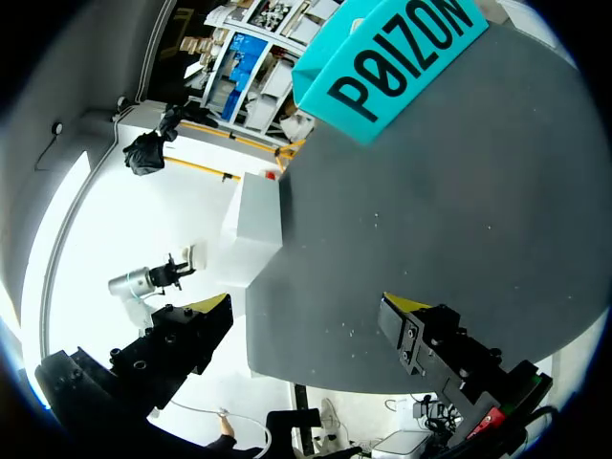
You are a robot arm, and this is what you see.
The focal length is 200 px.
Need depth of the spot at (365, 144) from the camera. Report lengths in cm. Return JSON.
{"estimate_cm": 36.1}
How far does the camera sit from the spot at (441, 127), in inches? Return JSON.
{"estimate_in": 8.5}
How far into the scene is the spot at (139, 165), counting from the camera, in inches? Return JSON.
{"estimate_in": 43.2}
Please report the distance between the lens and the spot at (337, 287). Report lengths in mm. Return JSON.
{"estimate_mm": 347}
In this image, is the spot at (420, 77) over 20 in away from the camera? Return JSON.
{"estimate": false}
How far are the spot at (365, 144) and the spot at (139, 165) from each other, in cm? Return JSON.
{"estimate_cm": 160.1}
